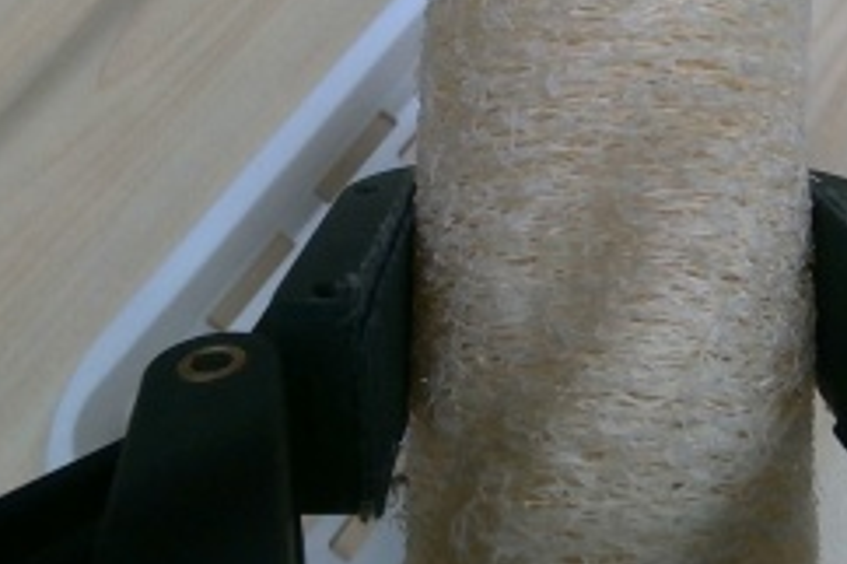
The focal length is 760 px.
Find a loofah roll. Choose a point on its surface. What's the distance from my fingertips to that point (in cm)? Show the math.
Where the fingertips would meet: at (604, 229), depth ≈ 11.4 cm
Loofah roll: at (607, 460), depth ≈ 6.1 cm
Forward = object depth - fingertip depth = 6.1 - 11.4 = -5.3 cm
Right of the fingertips ≈ -0.4 cm
Down from the fingertips ≈ 1.5 cm
Total distance = sqrt(forward^2 + right^2 + down^2) = sqrt((-5.3)^2 + (-0.4)^2 + 1.5^2) = 5.5 cm
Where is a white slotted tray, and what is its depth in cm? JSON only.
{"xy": [344, 134], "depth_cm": 15.3}
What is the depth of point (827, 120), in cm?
15.7
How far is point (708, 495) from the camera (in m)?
0.06
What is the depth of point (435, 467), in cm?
6.9
